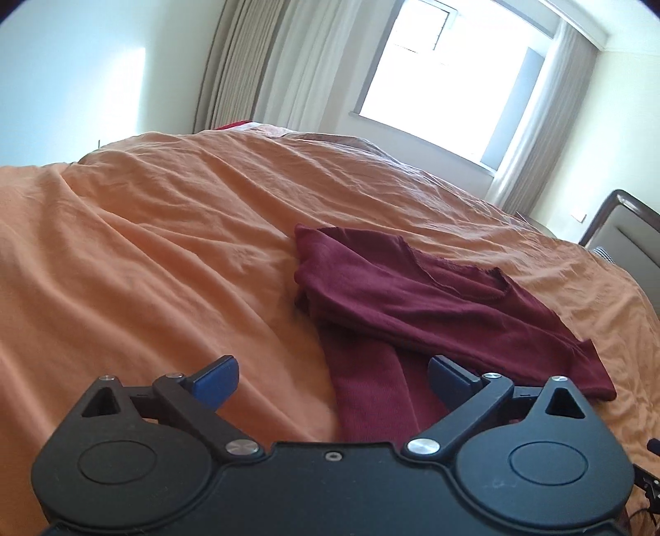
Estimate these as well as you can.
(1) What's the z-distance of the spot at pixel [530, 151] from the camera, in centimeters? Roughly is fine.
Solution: about 216 cm
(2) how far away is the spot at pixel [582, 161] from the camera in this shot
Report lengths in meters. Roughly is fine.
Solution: about 1.81 m
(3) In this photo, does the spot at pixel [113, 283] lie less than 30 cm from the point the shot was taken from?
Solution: yep
